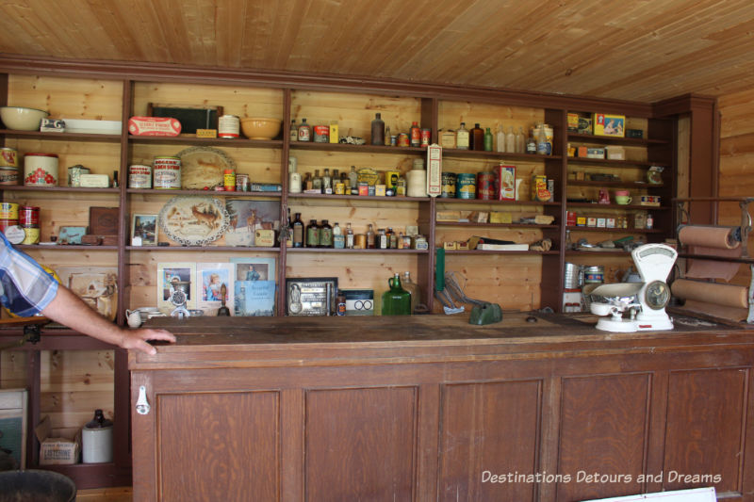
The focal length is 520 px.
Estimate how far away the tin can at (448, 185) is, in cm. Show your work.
Opposite edges: (449, 172), (448, 198)
True span ≈ 20.2 cm
Apparent span = √((449 − 448)² + (198 − 172)²) = 26 px
Distance = focal length × true span / apparent span = 520 × 20.2 / 26 = 404.0 cm
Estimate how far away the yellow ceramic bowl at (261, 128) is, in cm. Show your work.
Opposite edges: (240, 127), (281, 128)
True span ≈ 28.6 cm
Apparent span = √((281 − 240)² + (128 − 127)²) = 41 px
Distance = focal length × true span / apparent span = 520 × 28.6 / 41 = 362.7 cm
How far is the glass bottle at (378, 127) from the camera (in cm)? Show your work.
Opposite edges: (377, 112), (377, 145)
True span ≈ 24.6 cm
Apparent span = 145 − 112 = 33 px
Distance = focal length × true span / apparent span = 520 × 24.6 / 33 = 387.6 cm
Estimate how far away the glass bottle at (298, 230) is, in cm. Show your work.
Opposite edges: (298, 212), (298, 247)
True span ≈ 25.8 cm
Apparent span = 247 − 212 = 35 px
Distance = focal length × true span / apparent span = 520 × 25.8 / 35 = 383.3 cm
